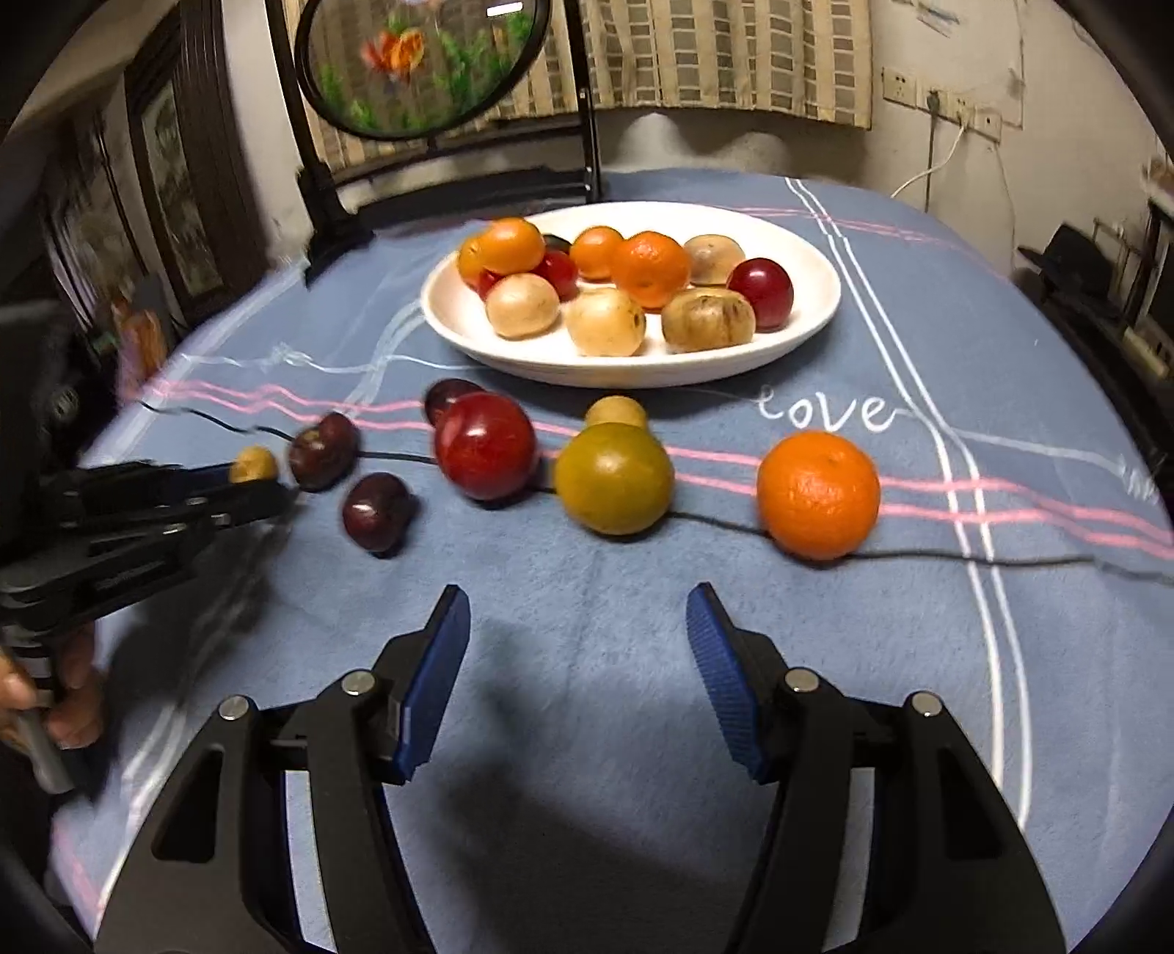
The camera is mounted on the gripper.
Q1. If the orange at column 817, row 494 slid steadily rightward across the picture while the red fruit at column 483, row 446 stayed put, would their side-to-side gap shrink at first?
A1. No

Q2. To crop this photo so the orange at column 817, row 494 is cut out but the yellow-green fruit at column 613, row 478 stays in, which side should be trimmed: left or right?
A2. Right

